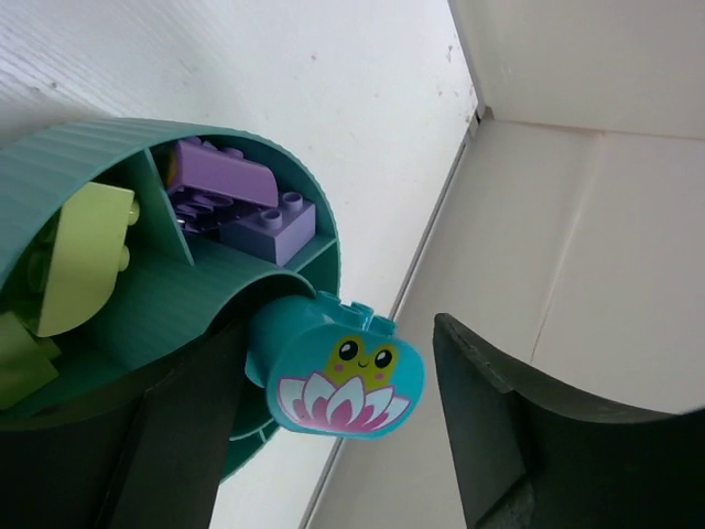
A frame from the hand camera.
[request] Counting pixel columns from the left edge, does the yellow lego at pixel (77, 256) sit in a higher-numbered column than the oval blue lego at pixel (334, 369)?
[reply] No
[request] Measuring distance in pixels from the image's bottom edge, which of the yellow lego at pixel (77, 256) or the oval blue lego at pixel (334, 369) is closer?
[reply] The oval blue lego
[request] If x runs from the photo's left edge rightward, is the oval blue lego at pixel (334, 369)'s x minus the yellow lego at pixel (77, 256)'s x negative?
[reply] No
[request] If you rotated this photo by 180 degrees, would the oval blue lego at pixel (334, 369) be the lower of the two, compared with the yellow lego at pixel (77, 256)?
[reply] No
